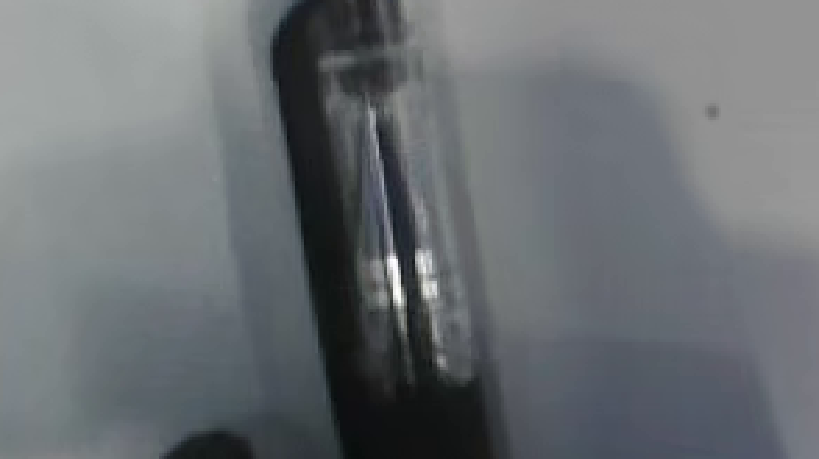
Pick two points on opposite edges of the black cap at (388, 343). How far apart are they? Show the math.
Physical size ≈ 1.4 cm
Edge pixels: (321, 355), (480, 327)
Size in pixels = √((480 − 321)² + (355 − 327)²) = 161 px
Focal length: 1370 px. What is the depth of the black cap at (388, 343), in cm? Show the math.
Depth = focal length × physical size / size in pixels = 1370 × 1.4 / 161 = 11.9 cm
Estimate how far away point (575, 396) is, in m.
0.124
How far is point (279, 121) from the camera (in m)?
0.117
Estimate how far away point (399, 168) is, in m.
0.115
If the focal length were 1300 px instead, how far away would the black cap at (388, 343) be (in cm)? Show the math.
Depth = focal length × physical size / size in pixels = 1300 × 1.4 / 161 = 11.3 cm
